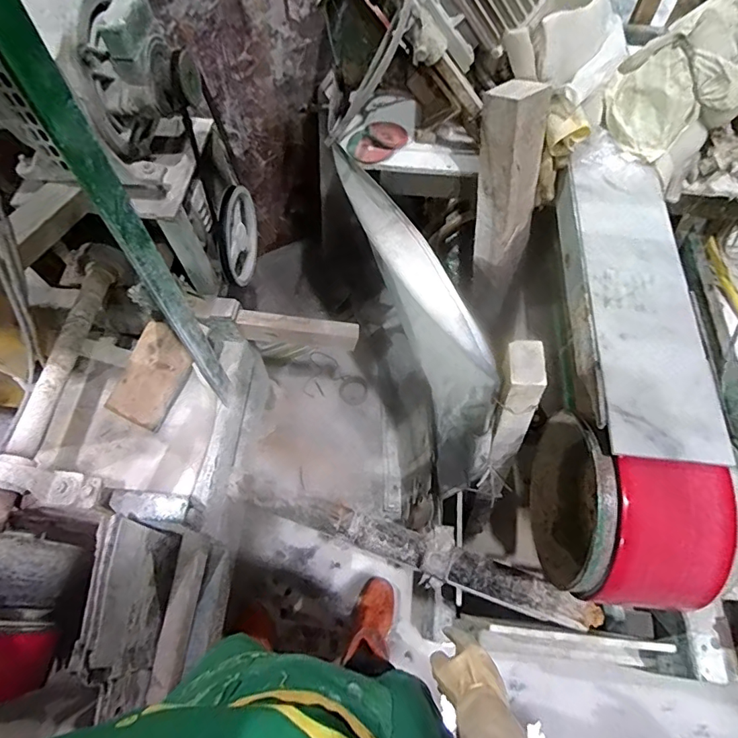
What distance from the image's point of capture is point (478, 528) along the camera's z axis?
49.48 inches

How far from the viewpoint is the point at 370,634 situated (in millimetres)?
1056

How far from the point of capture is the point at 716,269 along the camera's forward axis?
1673 millimetres

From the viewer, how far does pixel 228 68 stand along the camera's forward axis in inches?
42.09

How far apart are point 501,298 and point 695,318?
41.4 cm

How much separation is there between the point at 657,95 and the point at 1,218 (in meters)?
1.019

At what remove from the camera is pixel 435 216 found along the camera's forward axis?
1526 mm

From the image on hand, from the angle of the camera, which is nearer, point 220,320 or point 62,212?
point 62,212

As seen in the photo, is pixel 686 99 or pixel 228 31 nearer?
pixel 686 99

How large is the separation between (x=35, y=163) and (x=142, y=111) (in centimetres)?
20.1

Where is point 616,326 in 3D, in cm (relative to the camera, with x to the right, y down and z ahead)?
(36.0, -6.2, 67.3)

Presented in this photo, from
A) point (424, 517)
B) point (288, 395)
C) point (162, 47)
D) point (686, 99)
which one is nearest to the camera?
point (162, 47)

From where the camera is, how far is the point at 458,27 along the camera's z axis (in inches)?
30.27

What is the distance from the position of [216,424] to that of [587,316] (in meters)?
0.733

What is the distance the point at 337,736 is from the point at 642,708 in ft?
3.849

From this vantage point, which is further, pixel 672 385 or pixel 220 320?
pixel 220 320

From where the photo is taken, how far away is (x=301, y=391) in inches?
57.95

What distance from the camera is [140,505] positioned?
2.672 feet

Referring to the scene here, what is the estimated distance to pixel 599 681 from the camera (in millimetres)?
1110

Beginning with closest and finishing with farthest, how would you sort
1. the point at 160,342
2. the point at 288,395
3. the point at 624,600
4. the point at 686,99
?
the point at 624,600, the point at 686,99, the point at 160,342, the point at 288,395

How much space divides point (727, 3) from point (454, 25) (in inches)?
25.87

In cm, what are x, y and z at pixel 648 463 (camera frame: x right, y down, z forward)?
(35.3, 11.9, 58.3)

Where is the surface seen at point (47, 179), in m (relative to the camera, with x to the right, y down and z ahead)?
(-0.539, -0.318, 0.777)
